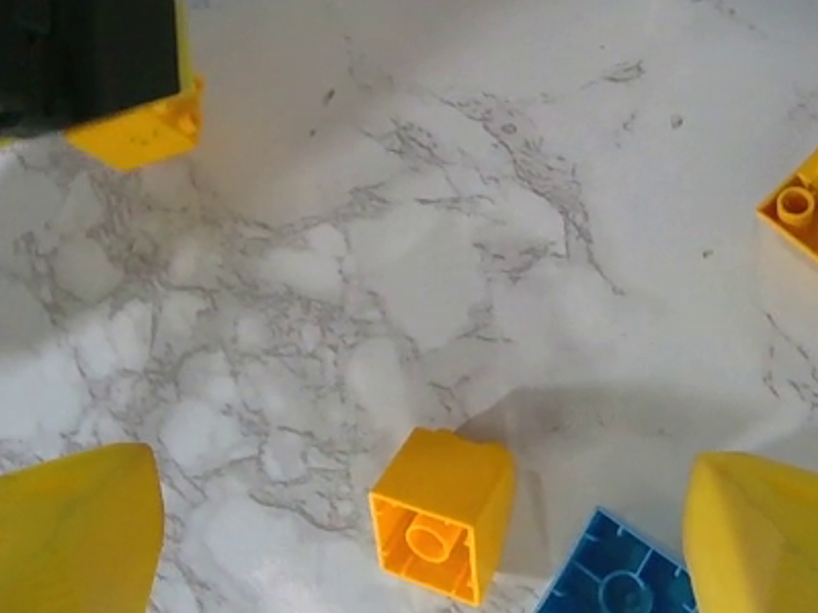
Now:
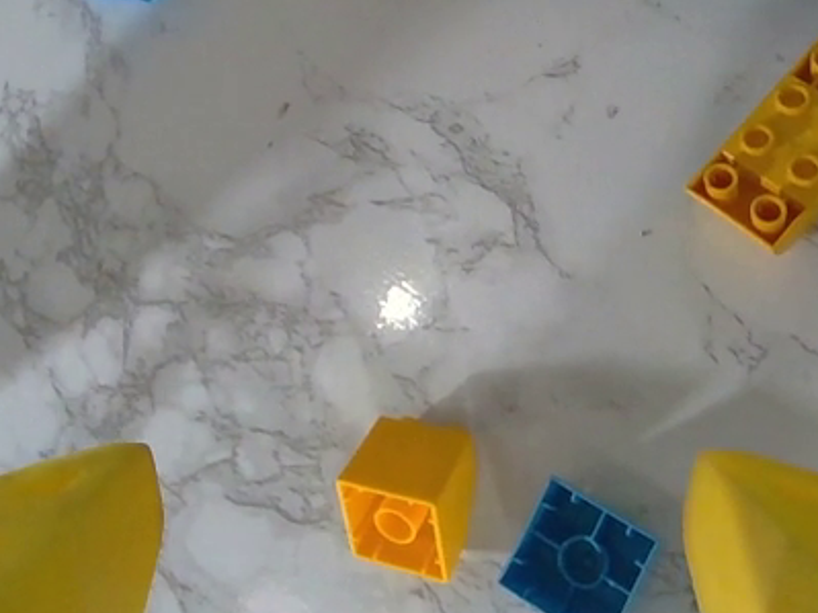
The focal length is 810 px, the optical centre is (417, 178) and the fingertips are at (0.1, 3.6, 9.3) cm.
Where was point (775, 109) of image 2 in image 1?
out of view
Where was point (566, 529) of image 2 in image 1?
[610, 563]
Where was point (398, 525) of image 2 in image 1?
[431, 543]
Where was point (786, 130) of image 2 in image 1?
out of view
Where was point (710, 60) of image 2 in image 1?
[785, 74]
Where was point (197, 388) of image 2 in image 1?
[225, 380]
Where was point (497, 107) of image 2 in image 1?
[553, 109]
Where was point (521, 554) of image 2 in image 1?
[560, 586]
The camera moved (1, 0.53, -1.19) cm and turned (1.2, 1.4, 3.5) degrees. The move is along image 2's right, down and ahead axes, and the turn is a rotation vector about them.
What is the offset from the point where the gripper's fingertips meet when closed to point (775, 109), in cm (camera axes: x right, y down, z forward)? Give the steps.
Match in image 1: out of view, so can't triangulate
Depth by eye: about 23.8 cm
Right of the camera = (x - centre x) * depth / focal length = (775 - 417) * 23.8 / 810 = 10.5 cm
Down from the camera = (y - centre y) * depth / focal length = (109 - 178) * 23.8 / 810 = -2.0 cm
From the fingertips = (right, down, depth) - fingertips = (10.5, -2.0, 23.8) - (0.1, 3.6, 9.3) = (10.4, -5.6, 14.5) cm
If I closed now, would that point be between the fingertips? no
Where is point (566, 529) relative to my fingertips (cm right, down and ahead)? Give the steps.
Match in image 1: (610, 563)
Lens distortion: small
Without the rotation = (610, 563) rotated by (-1.2, -1.4, -3.5) degrees = (615, 570)
Disparity in x = 615 - 566 = 49 px
Pixels from centre = 615 - 417 = 198 px
Depth = (focal length * move right - pixels from centre * move ahead) / disparity = (810 * 1 - 198 * (-1.19)) / 49 = (810 - (-235.62)) / 49 = 1045.62 / 49 = 21.3 cm
Right of the camera = (x - centre x) * depth / focal length = (566 - 417) * 21.3 / 810 = 3.9 cm
Down from the camera = (y - centre y) * depth / focal length = (529 - 178) * 21.3 / 810 = 9.2 cm
From the fingertips = (right, down, depth) - fingertips = (3.9, 9.2, 21.3) - (0.1, 3.6, 9.3) = (3.8, 5.6, 12.0) cm
If I closed now, would that point be between the fingertips? no
